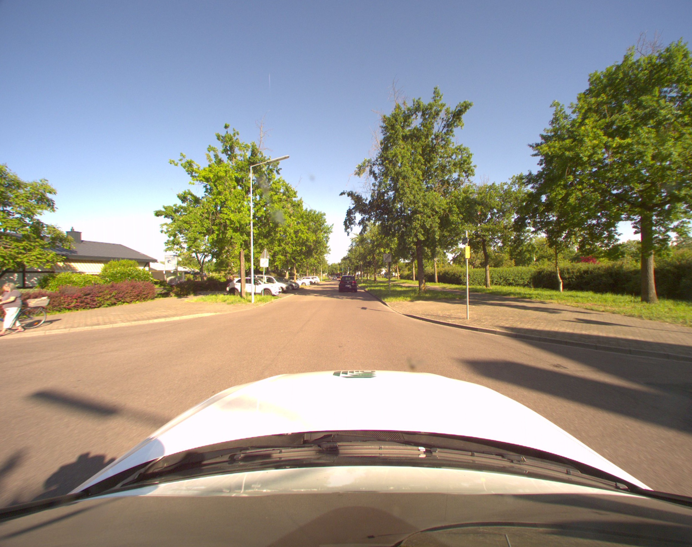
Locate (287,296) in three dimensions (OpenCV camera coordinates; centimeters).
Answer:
(-541, 203, 2197)

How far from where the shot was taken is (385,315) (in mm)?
10604

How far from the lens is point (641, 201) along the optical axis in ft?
35.0

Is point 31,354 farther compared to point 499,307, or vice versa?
point 499,307

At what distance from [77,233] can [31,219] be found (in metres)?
8.14

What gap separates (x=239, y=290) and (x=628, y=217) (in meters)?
23.2

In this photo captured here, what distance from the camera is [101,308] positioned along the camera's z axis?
528 inches

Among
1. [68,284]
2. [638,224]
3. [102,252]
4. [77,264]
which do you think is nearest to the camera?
[638,224]

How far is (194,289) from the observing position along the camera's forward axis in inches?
845

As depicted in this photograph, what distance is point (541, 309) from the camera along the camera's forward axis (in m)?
10.3

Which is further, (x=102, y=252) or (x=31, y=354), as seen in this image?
(x=102, y=252)

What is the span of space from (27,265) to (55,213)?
3309mm

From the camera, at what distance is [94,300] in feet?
42.4

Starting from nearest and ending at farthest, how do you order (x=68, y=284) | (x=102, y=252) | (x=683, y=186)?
(x=683, y=186)
(x=68, y=284)
(x=102, y=252)

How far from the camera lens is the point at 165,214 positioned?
13.9 m

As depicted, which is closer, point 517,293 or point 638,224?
point 638,224

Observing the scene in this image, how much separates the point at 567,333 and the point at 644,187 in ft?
26.8

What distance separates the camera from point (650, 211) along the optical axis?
1038 centimetres

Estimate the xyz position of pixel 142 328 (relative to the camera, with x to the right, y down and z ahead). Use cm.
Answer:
(-698, 187, 868)

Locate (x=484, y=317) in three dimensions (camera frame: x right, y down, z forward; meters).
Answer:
(4.63, 1.55, 9.00)

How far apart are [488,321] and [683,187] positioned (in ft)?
22.2

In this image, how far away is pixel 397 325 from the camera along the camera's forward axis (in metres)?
8.24

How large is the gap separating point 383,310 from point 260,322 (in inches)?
218
